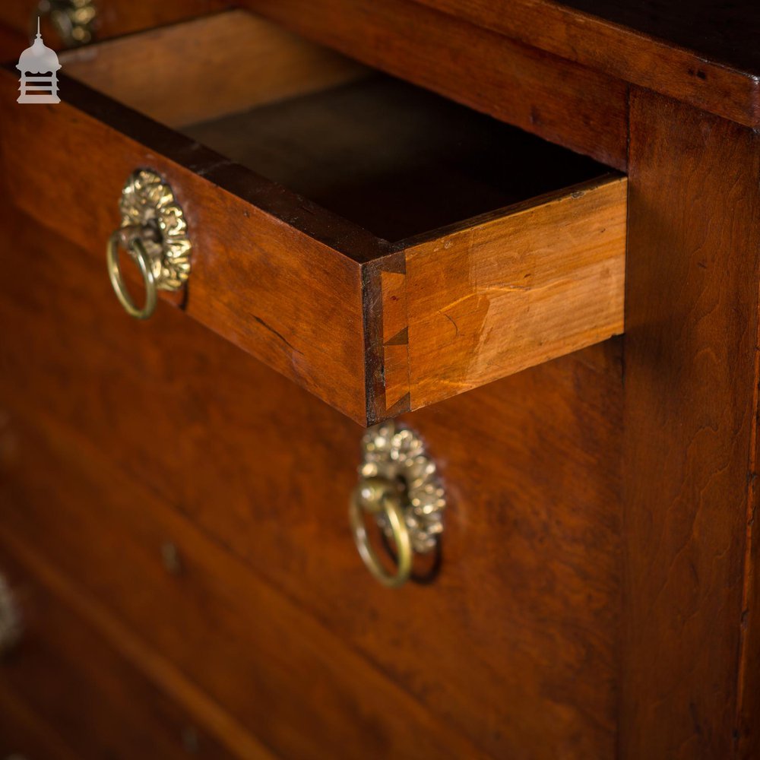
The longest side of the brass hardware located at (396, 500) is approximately 82 mm.
